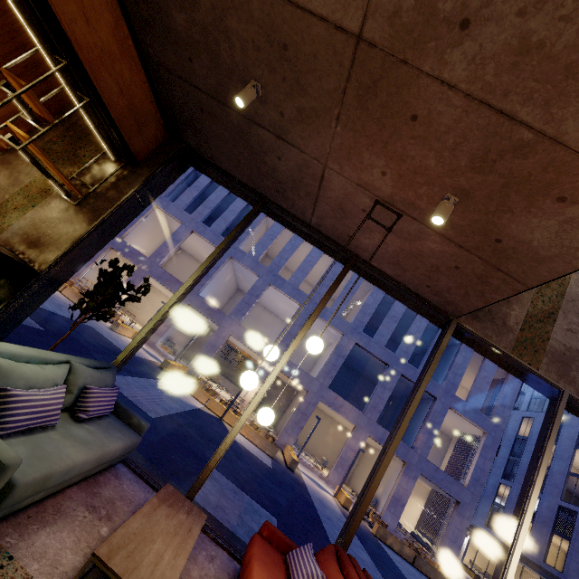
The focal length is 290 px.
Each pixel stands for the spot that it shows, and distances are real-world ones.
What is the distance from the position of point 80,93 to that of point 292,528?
32.4 ft

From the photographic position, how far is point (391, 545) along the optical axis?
1348 centimetres

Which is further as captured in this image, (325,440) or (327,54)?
(325,440)

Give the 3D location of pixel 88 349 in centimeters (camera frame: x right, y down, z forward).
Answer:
(-649, 194, 933)

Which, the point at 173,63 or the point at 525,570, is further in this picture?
the point at 525,570

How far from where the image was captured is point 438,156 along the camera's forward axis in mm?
2928

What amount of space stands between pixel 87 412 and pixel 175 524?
1446mm

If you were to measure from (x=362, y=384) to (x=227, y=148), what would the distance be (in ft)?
91.2

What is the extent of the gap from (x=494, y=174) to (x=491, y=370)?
24.6 metres

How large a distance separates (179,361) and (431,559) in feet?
63.1

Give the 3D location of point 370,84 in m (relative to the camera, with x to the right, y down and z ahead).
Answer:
(0.77, -1.96, 2.77)

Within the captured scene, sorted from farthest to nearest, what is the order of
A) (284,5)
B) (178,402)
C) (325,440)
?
(325,440)
(178,402)
(284,5)

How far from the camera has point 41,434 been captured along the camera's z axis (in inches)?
95.7

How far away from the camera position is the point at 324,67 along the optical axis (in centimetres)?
290

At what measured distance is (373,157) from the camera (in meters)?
3.39

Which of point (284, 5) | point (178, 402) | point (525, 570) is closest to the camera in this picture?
point (284, 5)

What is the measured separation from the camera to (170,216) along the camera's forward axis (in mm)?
24641

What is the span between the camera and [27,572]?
1921 millimetres

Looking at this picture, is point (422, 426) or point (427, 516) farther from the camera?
point (427, 516)

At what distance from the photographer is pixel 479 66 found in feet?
7.22

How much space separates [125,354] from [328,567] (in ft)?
12.1

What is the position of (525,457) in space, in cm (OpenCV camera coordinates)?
(2936, 2090, 3606)

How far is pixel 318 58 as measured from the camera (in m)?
2.86
